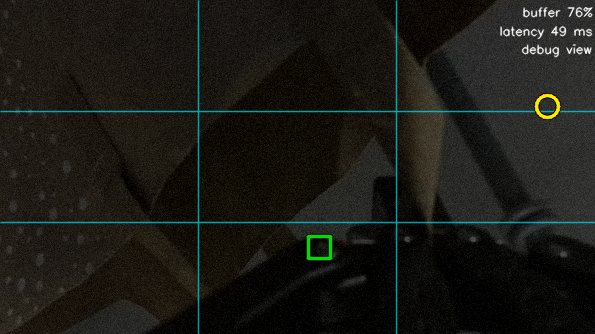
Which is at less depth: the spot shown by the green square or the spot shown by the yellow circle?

The spot shown by the green square.

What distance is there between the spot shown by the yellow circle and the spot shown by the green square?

0.615 metres.

